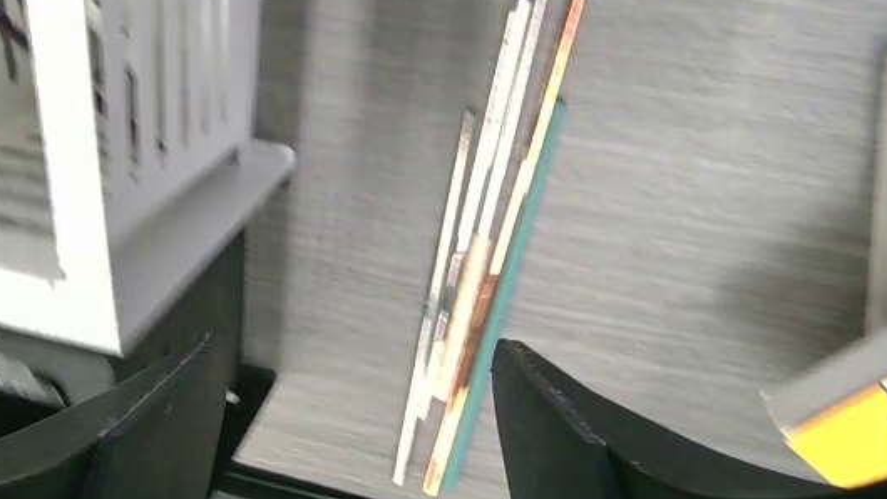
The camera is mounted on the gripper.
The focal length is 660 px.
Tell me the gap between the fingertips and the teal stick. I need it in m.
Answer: 0.126 m
